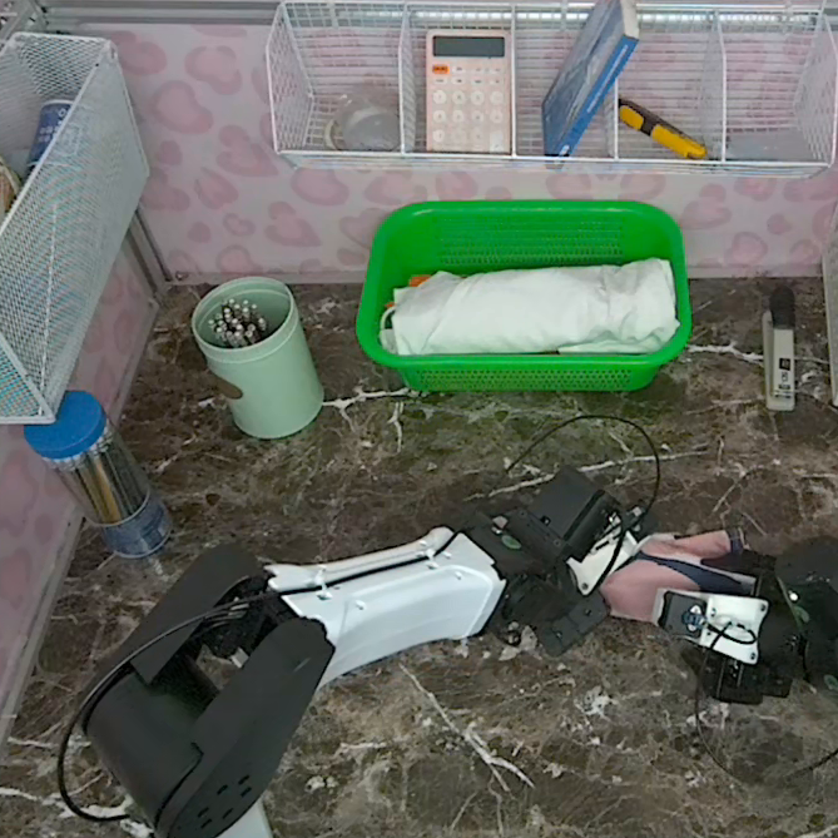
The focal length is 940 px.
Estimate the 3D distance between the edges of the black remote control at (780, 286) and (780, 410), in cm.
16.4
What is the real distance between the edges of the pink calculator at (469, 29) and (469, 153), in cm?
12.6
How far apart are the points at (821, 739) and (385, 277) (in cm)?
68.3
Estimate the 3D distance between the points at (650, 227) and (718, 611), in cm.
55.5
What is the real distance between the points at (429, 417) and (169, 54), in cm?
49.7
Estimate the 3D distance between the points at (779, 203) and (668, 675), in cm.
60.5
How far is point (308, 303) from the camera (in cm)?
121.4
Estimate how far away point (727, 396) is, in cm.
110.8
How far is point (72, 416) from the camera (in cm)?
84.7
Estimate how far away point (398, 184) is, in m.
1.168
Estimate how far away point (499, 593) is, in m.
0.640
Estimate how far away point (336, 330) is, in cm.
118.7
